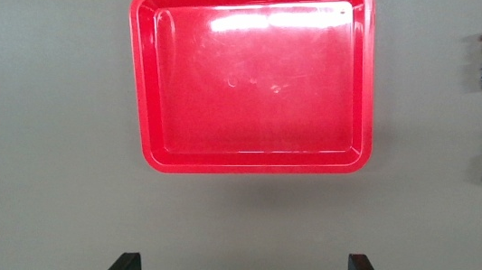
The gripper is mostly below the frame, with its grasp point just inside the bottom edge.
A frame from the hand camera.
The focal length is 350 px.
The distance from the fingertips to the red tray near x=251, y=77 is 0.376 m.
